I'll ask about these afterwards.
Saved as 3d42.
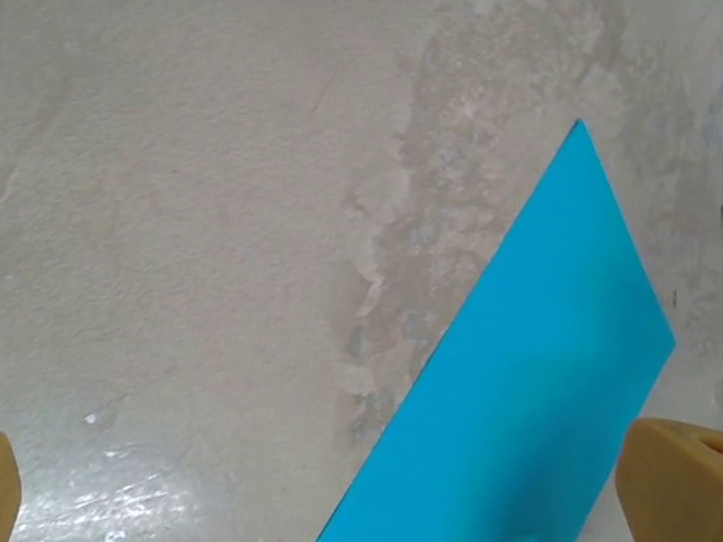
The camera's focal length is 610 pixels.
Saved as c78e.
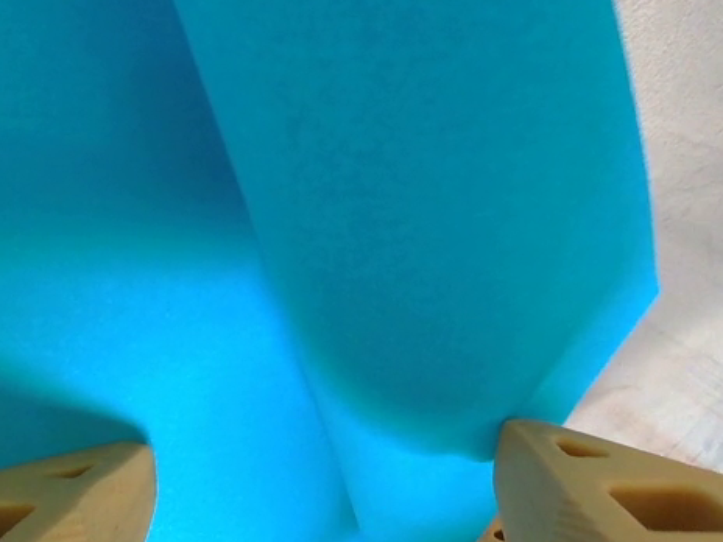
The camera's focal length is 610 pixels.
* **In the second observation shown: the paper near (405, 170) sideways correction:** 1 centimetre to the right.
